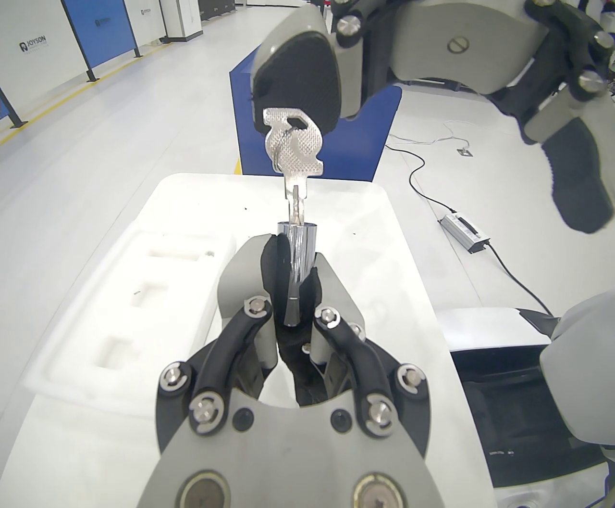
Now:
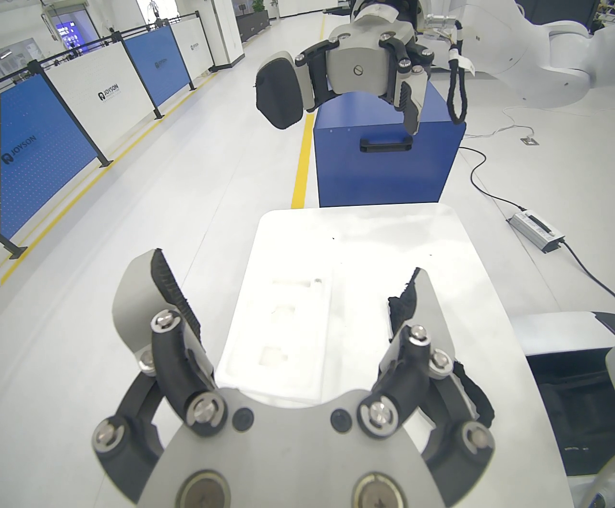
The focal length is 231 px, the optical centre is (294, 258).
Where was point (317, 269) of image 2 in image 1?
[212, 240]
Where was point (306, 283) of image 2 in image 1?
[193, 256]
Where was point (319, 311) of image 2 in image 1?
[201, 291]
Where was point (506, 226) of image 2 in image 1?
[437, 226]
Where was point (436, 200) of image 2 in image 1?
[369, 179]
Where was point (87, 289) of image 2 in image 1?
out of view
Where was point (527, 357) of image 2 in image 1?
[452, 352]
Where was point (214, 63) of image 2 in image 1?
[167, 34]
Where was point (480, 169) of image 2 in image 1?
[419, 172]
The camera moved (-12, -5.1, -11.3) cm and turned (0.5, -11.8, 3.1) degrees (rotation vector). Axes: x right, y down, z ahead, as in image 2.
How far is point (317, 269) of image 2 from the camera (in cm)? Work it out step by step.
Same point in image 1: (212, 240)
Lens distortion: small
With the camera's turn undone = (212, 240) rotated by (-0.5, 11.8, -3.1) degrees = (262, 246)
Parallax in x = 262 - 317 = -55 px
Pixels from centre = 262 - 294 = -32 px
Depth = (focal length · move right - pixels from centre · move ahead) / parallax = (231 · (-12) - (-32) · (-11.3)) / (-55) = (-2772 - 361.6) / (-55) = -3133.6 / (-55) = 57.0 cm
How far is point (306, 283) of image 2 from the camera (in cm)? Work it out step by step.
Same point in image 1: (193, 256)
Lens distortion: small
With the camera's turn undone = (193, 256) rotated by (-0.5, 11.8, -3.1) degrees = (246, 262)
Parallax in x = 246 - 306 = -60 px
Pixels from centre = 246 - 294 = -48 px
Depth = (focal length · move right - pixels from centre · move ahead) / parallax = (231 · (-12) - (-48) · (-11.3)) / (-60) = (-2772 - 542.4) / (-60) = -3314.4 / (-60) = 55.2 cm
